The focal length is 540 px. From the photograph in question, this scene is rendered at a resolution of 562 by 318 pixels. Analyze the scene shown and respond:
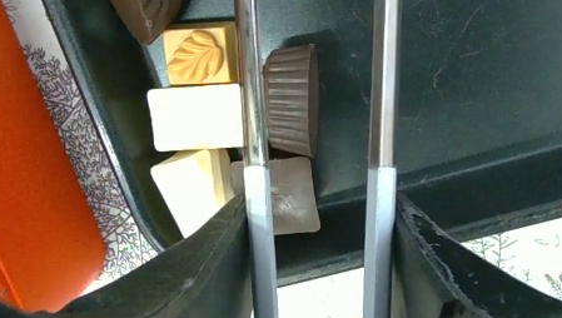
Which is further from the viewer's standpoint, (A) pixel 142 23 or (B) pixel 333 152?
(B) pixel 333 152

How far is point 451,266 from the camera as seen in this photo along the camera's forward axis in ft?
0.297

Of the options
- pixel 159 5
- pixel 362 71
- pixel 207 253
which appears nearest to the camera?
pixel 207 253

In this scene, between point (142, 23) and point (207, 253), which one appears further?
point (142, 23)

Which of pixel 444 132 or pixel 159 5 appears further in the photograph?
pixel 444 132

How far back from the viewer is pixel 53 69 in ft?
0.656

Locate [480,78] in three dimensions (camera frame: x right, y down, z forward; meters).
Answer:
(0.068, -0.028, 0.179)

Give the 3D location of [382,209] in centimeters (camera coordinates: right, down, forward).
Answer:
(2.2, 1.1, 11.4)

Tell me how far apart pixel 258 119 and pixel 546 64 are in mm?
112

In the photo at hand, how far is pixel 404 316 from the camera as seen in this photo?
0.341 ft

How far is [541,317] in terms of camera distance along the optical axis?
0.211 ft

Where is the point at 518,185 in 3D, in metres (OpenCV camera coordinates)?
(0.080, 0.009, 0.176)

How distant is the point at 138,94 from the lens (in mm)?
186

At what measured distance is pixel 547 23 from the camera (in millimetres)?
170

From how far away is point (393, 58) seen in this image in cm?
11.9

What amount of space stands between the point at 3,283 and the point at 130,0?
0.091m

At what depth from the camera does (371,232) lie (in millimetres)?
115

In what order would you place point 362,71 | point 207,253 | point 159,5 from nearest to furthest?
point 207,253
point 159,5
point 362,71

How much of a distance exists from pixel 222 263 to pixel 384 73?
0.179 feet

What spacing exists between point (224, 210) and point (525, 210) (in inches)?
3.87

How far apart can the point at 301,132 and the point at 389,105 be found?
0.056 meters

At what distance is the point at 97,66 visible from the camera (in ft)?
0.570

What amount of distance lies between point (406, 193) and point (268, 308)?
0.090 m
